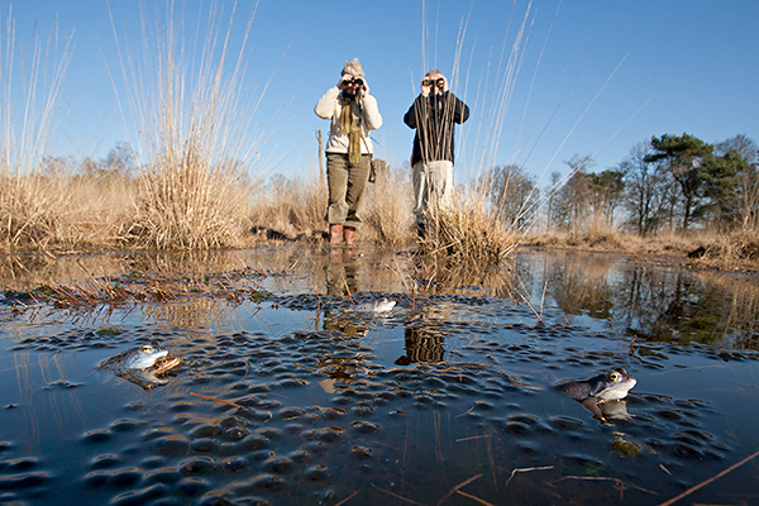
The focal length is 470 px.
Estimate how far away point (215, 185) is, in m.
4.11
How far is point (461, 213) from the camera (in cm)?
360.8
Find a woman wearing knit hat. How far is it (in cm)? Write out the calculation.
Location: (348, 149)
Edge pixels: (345, 243), (353, 58)
Apparent size = sqrt((353 - 345)**2 + (243 - 58)**2) = 185 px
Physical size ~ 171.2 cm
Depth = focal length * physical size / apparent size = 470 * 171.2 / 185 = 434.9 cm
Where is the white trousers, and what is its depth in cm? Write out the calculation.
Location: (431, 186)
Edge pixels: (420, 222), (439, 161)
Apparent size = sqrt((439 - 420)**2 + (222 - 161)**2) = 64 px
Physical size ~ 55.2 cm
Depth = focal length * physical size / apparent size = 470 * 55.2 / 64 = 405.4 cm
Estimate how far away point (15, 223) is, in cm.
397.0
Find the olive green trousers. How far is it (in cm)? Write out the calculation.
Location: (345, 189)
Edge pixels: (344, 225), (347, 153)
Apparent size = sqrt((347 - 344)**2 + (225 - 153)**2) = 72 px
Physical size ~ 69.7 cm
Depth = focal length * physical size / apparent size = 470 * 69.7 / 72 = 455.0 cm
